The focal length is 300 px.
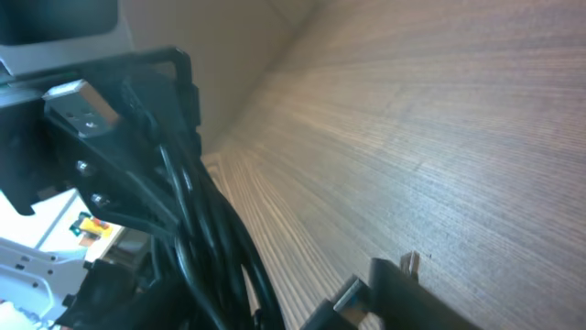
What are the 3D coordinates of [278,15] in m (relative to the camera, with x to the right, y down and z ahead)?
(-0.034, -0.447, 0.887)

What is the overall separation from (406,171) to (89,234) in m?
2.485

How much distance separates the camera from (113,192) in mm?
131

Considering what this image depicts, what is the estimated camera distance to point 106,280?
39.0 cm

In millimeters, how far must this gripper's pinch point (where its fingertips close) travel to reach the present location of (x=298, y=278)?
255

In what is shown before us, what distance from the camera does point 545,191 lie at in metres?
0.202

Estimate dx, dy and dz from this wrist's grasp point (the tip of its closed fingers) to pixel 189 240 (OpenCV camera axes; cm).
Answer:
(-3.1, -1.1, -0.1)

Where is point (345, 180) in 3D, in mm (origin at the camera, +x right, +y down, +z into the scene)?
(68, 19, 364)

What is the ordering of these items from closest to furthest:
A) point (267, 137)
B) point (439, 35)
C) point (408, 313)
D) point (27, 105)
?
point (408, 313)
point (27, 105)
point (439, 35)
point (267, 137)

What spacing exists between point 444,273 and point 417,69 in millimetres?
259

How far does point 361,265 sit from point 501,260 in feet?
0.377

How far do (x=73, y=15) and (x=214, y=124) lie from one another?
2.677ft

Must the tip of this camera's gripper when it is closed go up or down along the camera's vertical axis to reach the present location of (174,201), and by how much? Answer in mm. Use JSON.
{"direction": "up", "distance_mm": 22}

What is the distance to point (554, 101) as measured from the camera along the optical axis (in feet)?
0.755

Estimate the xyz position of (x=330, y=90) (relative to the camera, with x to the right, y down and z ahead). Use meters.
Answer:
(0.072, -0.130, 0.524)

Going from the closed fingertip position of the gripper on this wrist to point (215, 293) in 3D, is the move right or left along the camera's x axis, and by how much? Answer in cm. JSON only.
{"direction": "left", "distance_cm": 2.1}

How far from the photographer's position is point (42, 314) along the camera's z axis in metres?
0.332

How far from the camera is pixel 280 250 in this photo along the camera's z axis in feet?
1.255

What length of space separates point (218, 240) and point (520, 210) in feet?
0.712

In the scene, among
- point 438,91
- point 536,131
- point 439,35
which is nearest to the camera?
point 536,131

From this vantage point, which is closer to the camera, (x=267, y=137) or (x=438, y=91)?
(x=438, y=91)

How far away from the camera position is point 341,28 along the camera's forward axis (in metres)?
0.642

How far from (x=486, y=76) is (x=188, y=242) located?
12.65 inches

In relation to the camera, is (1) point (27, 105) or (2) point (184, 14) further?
(2) point (184, 14)

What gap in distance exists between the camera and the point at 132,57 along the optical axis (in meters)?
0.143

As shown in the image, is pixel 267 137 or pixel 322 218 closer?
pixel 322 218

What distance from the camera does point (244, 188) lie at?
1.879 feet
